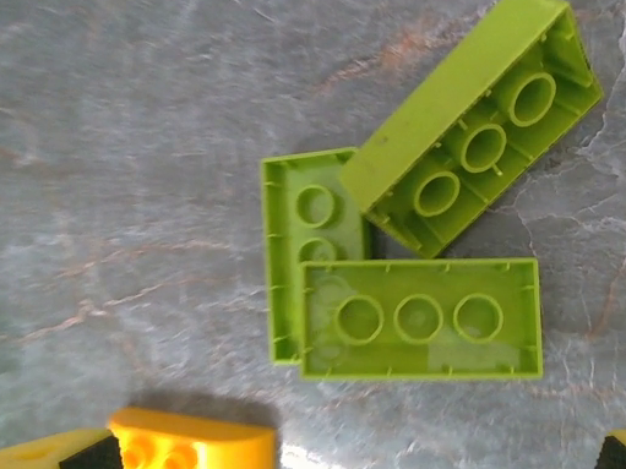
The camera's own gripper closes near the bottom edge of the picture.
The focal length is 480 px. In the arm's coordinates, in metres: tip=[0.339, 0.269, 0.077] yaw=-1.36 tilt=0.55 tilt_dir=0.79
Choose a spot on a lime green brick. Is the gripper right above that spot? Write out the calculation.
Lime green brick: pixel (311, 219)
Going straight down, the gripper lands at: (417, 384)
Error right in the picture: about -0.031 m
Error up in the picture: about 0.052 m
Picture right, in the arm's axes = (cos(yaw), sin(yaw)) = (cos(-1.36), sin(-1.36)) = (0.209, -0.978)
Picture up, in the arm's axes = (-sin(yaw), cos(yaw)) = (0.978, 0.209)
Move = error right * picture right + error up * picture up = -0.031 * (0.209, -0.978) + 0.052 * (0.978, 0.209) = (0.044, 0.041) m
Goal = tip + move = (0.339, 0.269) + (0.044, 0.041) = (0.383, 0.310) m
Length of the move = sqrt(0.044^2 + 0.041^2) = 0.060 m
Lined up (within 0.02 m)? 0.060 >= 0.02, so no
